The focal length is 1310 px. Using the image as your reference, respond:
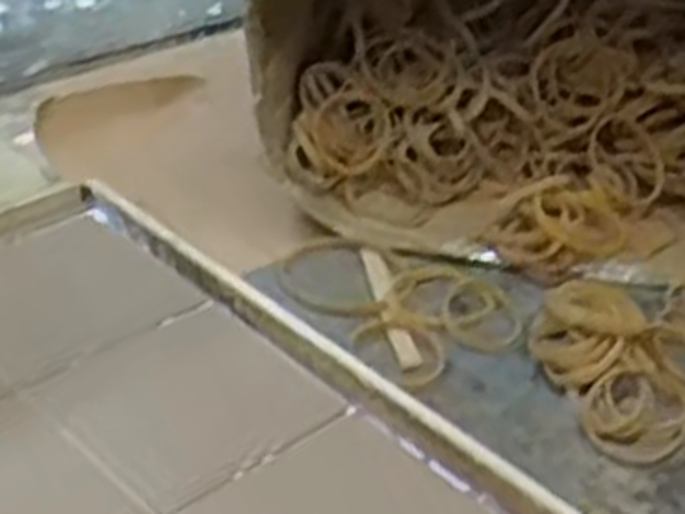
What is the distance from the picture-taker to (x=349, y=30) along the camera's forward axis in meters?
0.800

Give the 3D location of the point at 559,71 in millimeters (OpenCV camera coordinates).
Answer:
(133, -114, 790)

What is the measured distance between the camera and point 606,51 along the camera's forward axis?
78.6 cm

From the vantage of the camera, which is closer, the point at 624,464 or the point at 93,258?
the point at 624,464

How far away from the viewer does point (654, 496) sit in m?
0.585

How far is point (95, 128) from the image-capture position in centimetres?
81.7

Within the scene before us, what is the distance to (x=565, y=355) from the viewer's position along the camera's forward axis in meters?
0.645

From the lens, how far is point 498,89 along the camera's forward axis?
0.772 m

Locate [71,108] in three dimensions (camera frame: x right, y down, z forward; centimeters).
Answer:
(-16.6, -9.2, 82.0)

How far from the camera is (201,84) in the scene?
0.884 m

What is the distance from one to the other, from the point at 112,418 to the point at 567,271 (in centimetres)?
25.8

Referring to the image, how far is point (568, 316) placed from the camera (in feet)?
2.145

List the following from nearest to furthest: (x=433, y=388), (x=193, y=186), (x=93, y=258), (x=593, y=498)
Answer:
1. (x=593, y=498)
2. (x=433, y=388)
3. (x=93, y=258)
4. (x=193, y=186)

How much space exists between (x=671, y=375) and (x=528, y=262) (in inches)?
4.60

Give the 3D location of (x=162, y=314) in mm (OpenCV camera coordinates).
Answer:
(-91, 29, 684)

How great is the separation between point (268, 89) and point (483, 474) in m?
0.258

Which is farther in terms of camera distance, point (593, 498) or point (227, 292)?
point (227, 292)

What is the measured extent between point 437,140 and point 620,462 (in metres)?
0.245

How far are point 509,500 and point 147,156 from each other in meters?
0.353

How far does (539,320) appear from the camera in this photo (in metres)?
0.666

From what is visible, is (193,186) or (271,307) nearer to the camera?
(271,307)

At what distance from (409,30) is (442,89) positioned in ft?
0.194

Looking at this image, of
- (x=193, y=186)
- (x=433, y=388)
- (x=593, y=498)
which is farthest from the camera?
(x=193, y=186)
